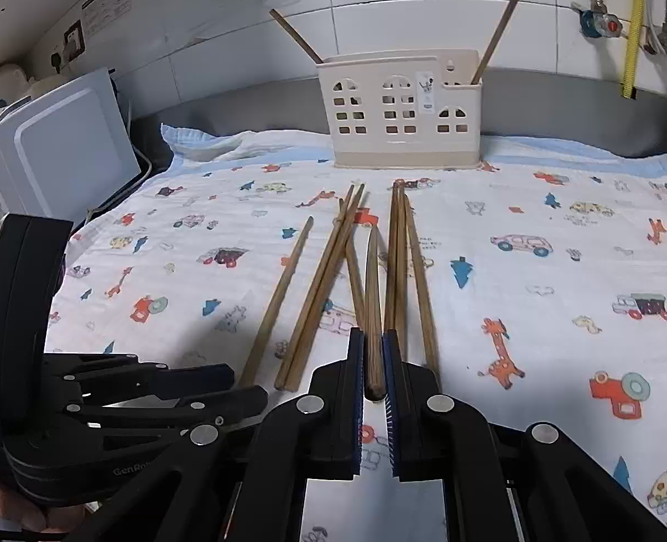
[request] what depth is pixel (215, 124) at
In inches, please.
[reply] 21.6 in
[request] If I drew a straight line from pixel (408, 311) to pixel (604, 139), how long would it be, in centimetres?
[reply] 44.5 cm
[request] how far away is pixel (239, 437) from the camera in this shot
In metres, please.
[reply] 0.075 m
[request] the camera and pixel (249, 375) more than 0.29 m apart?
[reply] No
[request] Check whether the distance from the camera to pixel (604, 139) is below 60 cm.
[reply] Yes
